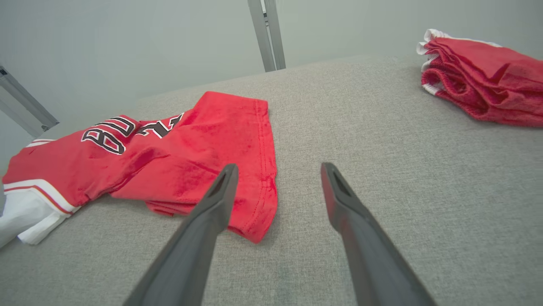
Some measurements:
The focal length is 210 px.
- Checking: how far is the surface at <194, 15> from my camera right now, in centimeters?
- I'd estimate 62cm.
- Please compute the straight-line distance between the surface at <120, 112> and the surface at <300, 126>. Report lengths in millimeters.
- Around 407mm.
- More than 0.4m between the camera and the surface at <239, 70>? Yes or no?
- Yes.
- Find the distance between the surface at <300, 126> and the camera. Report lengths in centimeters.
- Depth: 27cm.
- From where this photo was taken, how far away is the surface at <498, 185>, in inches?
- Depth: 7in.
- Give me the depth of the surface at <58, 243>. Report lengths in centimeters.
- It's about 23cm away.
